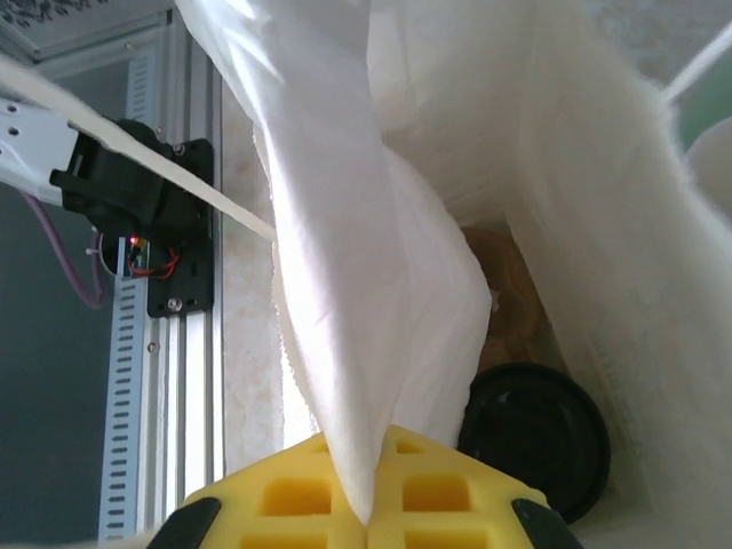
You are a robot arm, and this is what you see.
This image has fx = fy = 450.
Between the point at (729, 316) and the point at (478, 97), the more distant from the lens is the point at (478, 97).
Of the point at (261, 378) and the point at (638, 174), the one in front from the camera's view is the point at (638, 174).
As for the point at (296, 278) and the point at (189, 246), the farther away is the point at (189, 246).
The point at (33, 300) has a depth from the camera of 50.7 cm.
